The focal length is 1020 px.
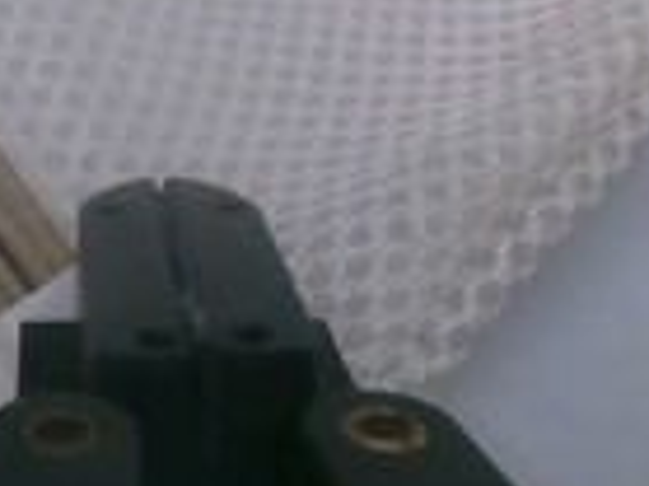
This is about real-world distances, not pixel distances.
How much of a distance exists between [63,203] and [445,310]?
0.124 feet

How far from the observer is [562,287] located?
0.425 feet

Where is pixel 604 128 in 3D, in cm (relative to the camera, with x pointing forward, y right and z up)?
(11.2, 2.7, 1.2)

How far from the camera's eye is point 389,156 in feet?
0.353

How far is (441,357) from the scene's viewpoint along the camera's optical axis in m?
0.096

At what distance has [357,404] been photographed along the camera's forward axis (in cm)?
7.2

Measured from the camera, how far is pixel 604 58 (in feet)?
0.383

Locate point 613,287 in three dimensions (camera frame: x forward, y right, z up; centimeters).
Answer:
(13.5, 3.4, -0.5)

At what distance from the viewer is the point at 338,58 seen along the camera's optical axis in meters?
0.120

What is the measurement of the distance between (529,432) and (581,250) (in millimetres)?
23

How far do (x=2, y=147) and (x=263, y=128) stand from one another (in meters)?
0.028

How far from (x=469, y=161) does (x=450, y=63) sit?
0.021 meters

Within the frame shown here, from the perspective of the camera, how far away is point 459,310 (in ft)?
0.321

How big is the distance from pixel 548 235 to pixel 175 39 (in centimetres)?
4.5

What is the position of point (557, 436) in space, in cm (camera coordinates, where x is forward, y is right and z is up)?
(12.3, 2.5, -2.1)

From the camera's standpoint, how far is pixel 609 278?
136mm

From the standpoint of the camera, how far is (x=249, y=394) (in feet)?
0.243
